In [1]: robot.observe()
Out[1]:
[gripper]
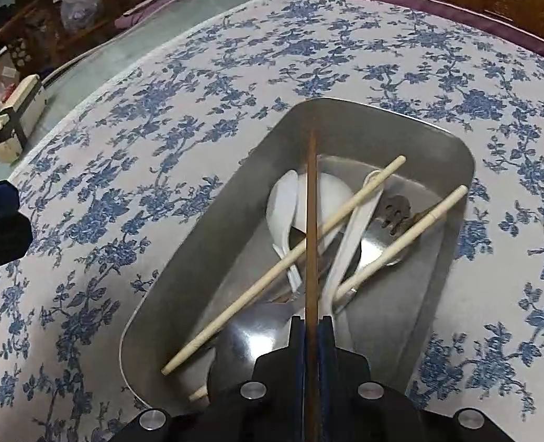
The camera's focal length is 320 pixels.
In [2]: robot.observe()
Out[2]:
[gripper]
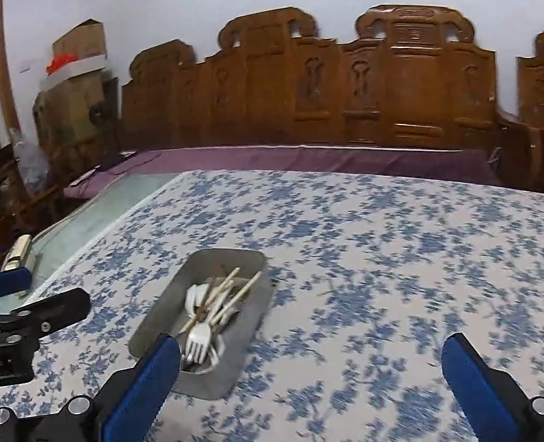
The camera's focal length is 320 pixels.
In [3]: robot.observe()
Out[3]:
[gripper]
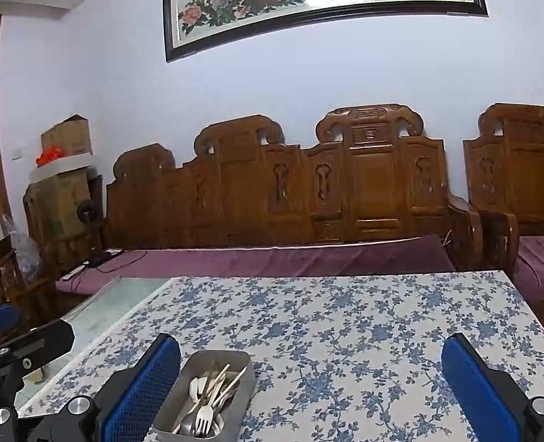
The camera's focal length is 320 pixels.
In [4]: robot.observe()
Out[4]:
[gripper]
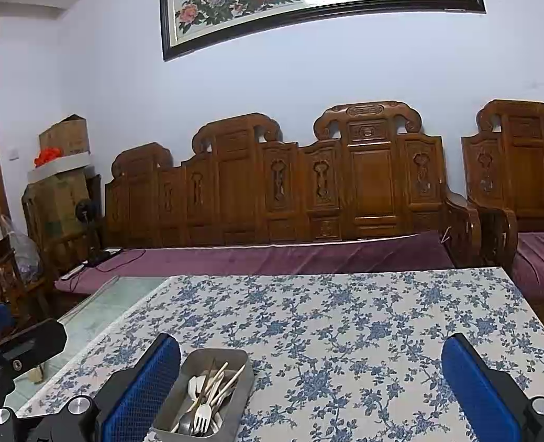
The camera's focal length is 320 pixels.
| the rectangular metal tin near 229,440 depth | 39.0 centimetres. |
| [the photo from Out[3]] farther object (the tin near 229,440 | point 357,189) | Point 357,189. |
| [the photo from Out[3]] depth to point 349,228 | 151.5 centimetres. |
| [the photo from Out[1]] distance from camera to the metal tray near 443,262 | 17.3 centimetres. |
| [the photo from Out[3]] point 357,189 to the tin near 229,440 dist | 129.7 centimetres. |
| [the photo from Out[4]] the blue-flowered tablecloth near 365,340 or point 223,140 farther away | Point 223,140. |
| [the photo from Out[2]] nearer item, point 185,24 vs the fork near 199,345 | The fork near 199,345. |
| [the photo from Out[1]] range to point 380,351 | 15.8 centimetres. |
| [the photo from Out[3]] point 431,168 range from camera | 137.0 centimetres. |
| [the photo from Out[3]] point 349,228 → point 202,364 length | 110.0 centimetres. |
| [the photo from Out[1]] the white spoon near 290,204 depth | 19.2 centimetres. |
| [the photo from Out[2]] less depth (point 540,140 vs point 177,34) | Point 540,140. |
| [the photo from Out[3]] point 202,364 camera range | 57.1 centimetres. |
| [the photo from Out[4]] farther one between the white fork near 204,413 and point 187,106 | Point 187,106. |
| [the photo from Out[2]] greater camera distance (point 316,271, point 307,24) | Point 307,24. |
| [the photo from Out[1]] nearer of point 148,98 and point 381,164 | Point 381,164. |
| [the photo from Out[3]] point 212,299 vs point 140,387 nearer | Point 140,387. |
